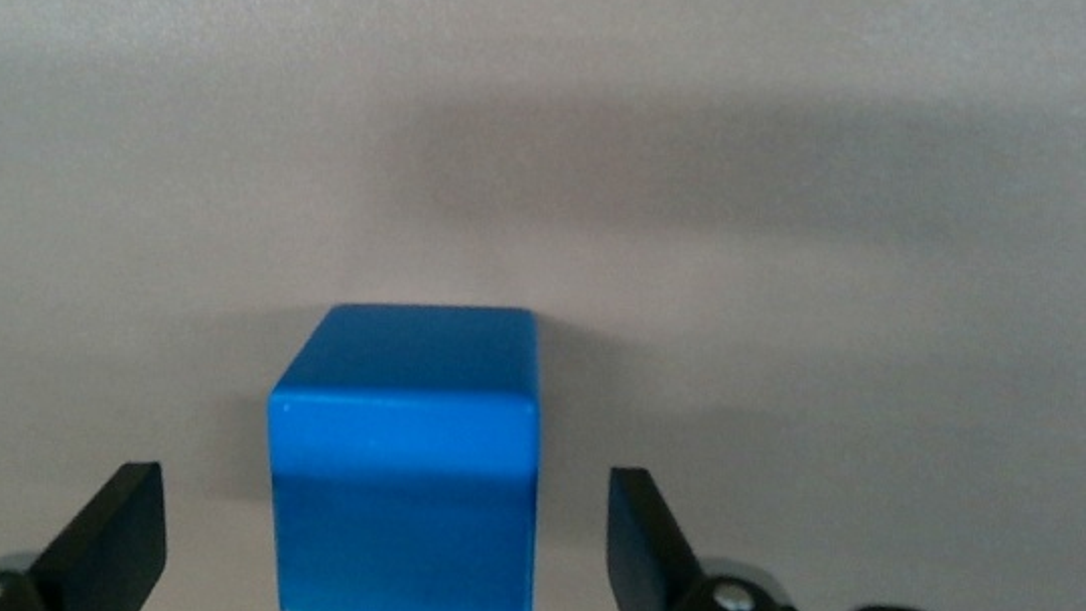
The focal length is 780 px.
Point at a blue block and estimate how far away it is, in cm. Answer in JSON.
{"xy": [408, 462], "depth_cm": 13.8}
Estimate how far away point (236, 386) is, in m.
0.194
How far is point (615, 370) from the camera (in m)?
0.184
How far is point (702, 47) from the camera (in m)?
0.167
